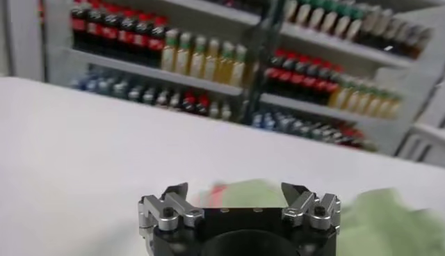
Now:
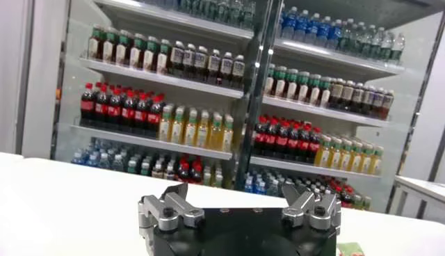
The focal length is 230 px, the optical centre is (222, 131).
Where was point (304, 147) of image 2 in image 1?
[320, 87]
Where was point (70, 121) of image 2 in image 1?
[62, 43]
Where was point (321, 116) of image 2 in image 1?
[342, 53]
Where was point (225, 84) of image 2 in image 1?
[238, 7]
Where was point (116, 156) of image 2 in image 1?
[116, 86]
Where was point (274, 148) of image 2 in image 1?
[287, 86]
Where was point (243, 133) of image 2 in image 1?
[256, 68]
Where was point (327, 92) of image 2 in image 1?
[356, 23]
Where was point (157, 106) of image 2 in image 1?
[159, 30]
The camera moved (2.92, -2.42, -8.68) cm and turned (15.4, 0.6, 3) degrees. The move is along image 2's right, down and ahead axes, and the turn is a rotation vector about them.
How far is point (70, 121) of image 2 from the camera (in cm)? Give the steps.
In image 1: (62, 43)
Lens distortion: small
Corrected for the turn = (62, 43) rotated by (-15.4, -0.6, -3) degrees = (65, 116)
Shift in x = 65 - 70 = -5 px, too small to triangulate
Estimated depth ≈ 123.3 cm
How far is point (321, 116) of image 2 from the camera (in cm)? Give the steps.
In image 1: (342, 53)
Lens distortion: small
Corrected for the turn = (342, 53) rotated by (-15.4, -0.6, -3) degrees = (330, 112)
Shift in x = 330 - 321 = 9 px, too small to triangulate
Estimated depth ≈ 169.6 cm
